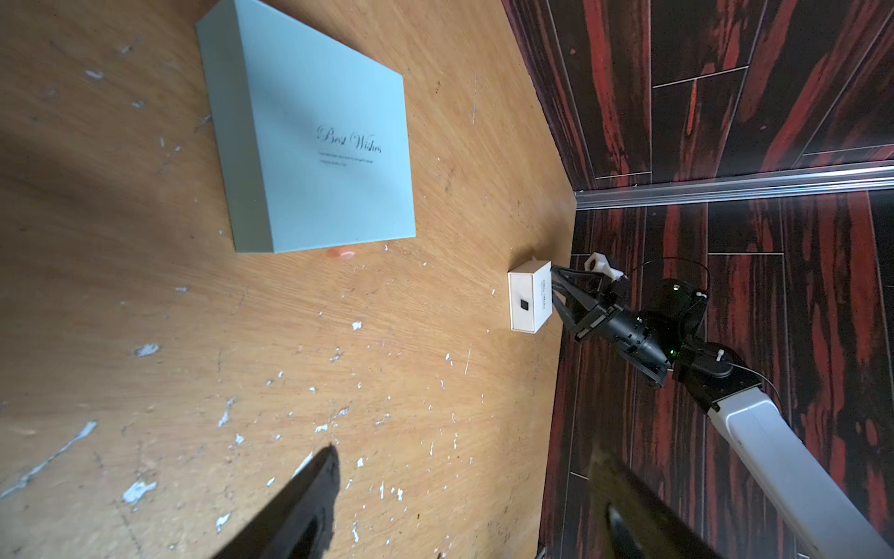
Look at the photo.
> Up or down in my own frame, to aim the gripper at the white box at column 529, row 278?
down
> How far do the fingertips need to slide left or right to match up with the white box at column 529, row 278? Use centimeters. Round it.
10 centimeters right
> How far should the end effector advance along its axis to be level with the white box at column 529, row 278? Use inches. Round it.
13 inches
